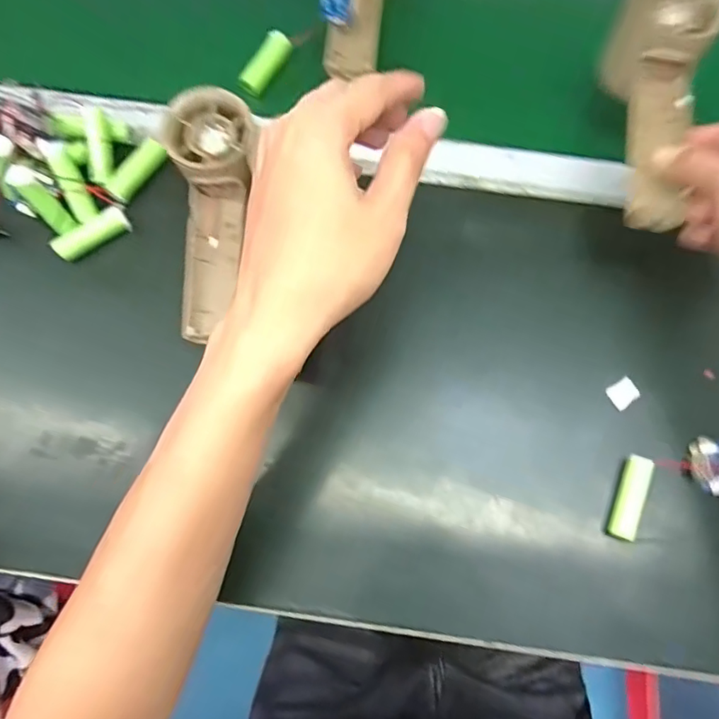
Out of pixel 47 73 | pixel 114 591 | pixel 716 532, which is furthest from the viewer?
pixel 47 73

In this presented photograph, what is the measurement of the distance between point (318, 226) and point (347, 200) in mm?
17

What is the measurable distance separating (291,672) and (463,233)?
0.396 meters

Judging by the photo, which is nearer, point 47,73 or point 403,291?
point 403,291

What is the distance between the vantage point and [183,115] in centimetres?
35.4

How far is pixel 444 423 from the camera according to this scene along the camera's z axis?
0.380 m

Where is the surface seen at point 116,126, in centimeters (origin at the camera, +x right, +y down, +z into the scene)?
(-17.0, -16.5, 40.5)

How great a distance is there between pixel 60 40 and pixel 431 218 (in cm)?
79.5

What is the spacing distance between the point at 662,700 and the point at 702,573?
0.684m

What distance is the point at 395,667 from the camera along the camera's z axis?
415mm

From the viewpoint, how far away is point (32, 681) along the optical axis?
0.238m

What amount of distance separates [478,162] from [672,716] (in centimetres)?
89.7

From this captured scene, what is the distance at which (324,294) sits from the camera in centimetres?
21.9

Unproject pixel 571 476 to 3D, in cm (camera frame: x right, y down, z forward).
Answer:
(14.9, 8.2, 34.8)

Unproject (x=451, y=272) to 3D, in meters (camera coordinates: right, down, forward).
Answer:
(0.068, -0.062, 0.378)

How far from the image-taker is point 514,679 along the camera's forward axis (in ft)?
1.388

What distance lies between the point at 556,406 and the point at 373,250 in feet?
0.700

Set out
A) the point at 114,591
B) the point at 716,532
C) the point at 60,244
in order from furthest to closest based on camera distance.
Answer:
the point at 60,244
the point at 716,532
the point at 114,591

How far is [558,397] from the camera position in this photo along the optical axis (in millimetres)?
366

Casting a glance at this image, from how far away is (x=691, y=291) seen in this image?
1.092 feet

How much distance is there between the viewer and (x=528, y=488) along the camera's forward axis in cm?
35.6

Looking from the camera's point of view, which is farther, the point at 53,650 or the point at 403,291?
the point at 403,291

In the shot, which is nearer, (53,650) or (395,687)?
(53,650)
